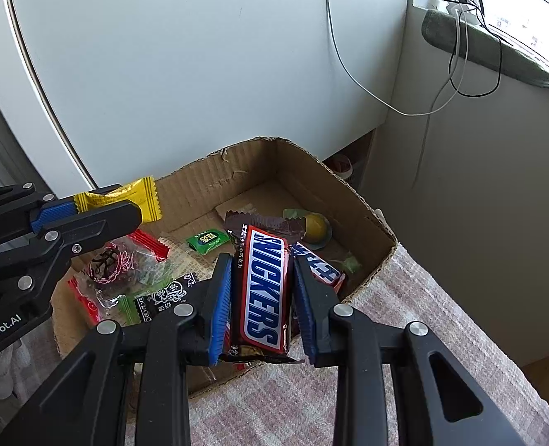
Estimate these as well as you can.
Question: does the yellow packet at pixel (x=134, y=201) sit further than 3 in away from the lens
Answer: Yep.

Question: does the cardboard box at pixel (x=358, y=201) sit further than 5.7 in away from the lens
Answer: Yep.

Question: does the spot at (x=385, y=228) sit further than 10 in away from the lens
Answer: Nope.

Question: does the spot at (x=390, y=293) sit further than 6 in away from the lens
Answer: Yep.

